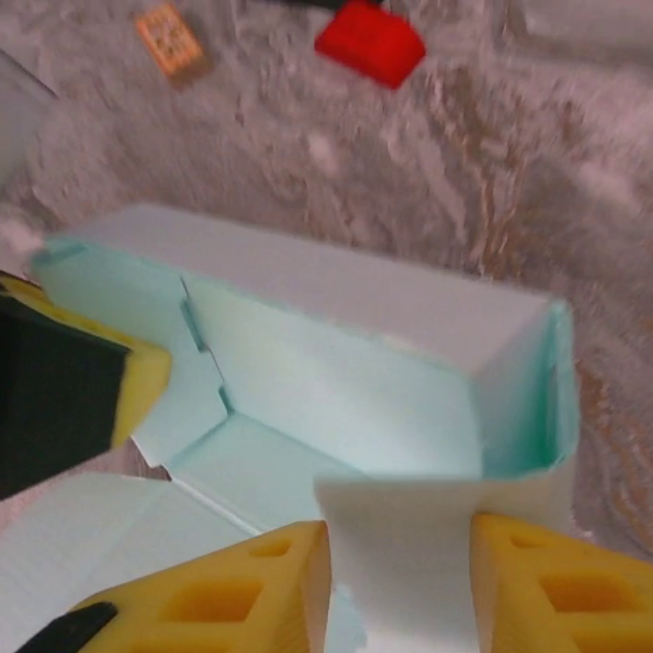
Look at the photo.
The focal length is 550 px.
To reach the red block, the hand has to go left.
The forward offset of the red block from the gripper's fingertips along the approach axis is 28.7 centimeters.
